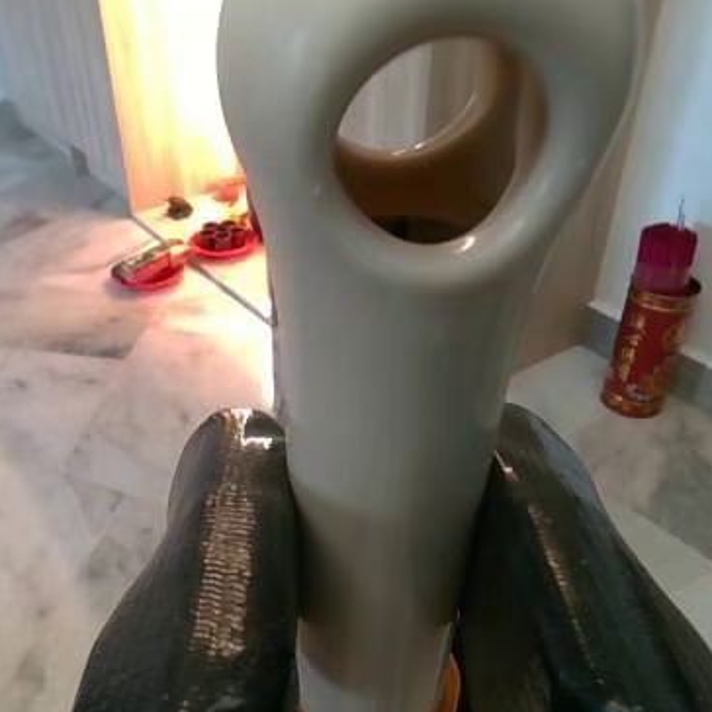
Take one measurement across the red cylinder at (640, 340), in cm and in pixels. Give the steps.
Real size ~ 9.1 cm
Edges: (618, 334), (677, 352)
Apparent size = sqrt((677 - 618)**2 + (352 - 334)**2) = 62 px
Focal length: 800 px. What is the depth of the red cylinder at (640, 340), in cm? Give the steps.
Distance from the camera = focal length * real size / apparent size = 800 * 9.1 / 62 = 117.4 cm
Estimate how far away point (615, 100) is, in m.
0.061
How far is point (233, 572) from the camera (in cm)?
6.7
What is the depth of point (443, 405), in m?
0.066
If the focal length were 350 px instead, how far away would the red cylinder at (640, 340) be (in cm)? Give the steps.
Distance from the camera = focal length * real size / apparent size = 350 * 9.1 / 62 = 51.4 cm
